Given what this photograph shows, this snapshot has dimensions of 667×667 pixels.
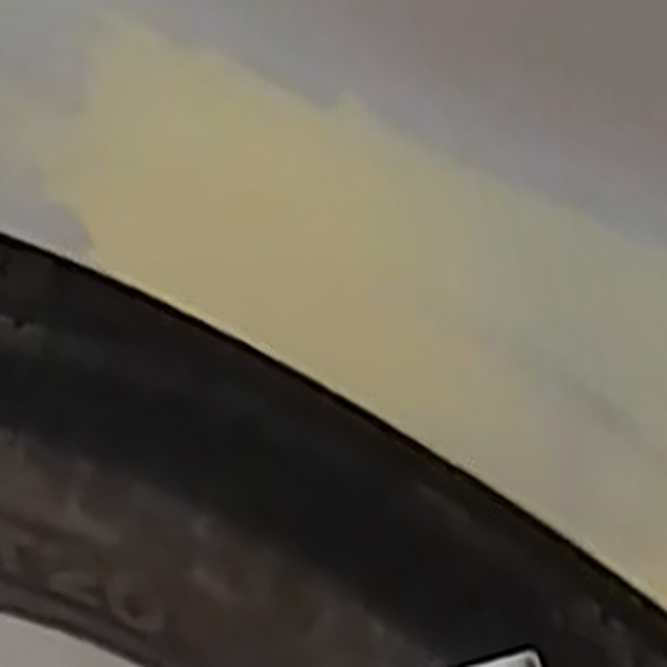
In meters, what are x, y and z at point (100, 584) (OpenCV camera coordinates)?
(-0.068, 0.073, 0.464)

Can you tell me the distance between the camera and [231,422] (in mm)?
457

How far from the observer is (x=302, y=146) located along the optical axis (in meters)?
0.288

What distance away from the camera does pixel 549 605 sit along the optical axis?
1.473 ft

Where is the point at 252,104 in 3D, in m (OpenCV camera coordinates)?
(-0.014, -0.040, 0.285)

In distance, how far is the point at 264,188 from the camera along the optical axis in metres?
0.301

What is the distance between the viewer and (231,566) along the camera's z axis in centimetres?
44.6

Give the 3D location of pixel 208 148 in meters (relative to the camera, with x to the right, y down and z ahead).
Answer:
(-0.023, -0.034, 0.299)

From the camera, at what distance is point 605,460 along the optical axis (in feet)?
1.004

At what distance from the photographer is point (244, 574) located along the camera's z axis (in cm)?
44.6

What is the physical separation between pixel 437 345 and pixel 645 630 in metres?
0.171

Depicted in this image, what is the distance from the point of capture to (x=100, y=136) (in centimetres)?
31.0

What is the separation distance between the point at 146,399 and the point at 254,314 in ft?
0.472

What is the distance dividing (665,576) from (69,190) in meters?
0.140

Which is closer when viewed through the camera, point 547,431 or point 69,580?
point 547,431

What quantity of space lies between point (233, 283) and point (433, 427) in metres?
0.049

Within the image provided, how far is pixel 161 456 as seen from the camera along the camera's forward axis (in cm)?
45.9

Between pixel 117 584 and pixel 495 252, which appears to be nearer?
pixel 495 252

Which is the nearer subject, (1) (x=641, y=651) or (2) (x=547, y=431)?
(2) (x=547, y=431)

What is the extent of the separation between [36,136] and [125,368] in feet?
0.513

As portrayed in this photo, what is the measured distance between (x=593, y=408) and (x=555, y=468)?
0.019 meters
